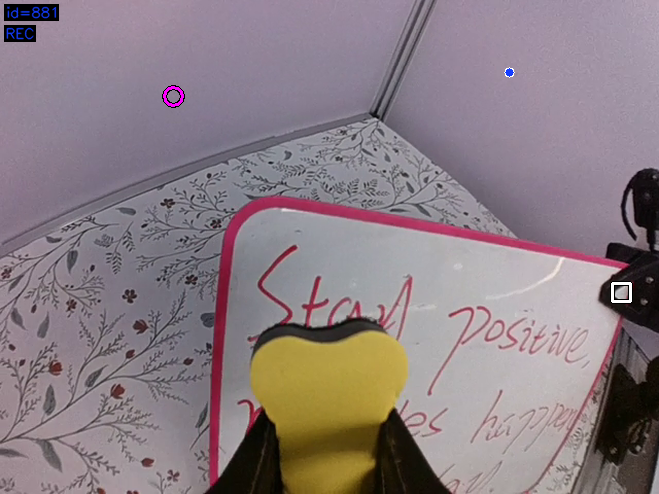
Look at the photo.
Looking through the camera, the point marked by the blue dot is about 54cm away.
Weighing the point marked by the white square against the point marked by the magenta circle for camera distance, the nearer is the point marked by the white square.
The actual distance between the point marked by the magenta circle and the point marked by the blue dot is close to 57cm.
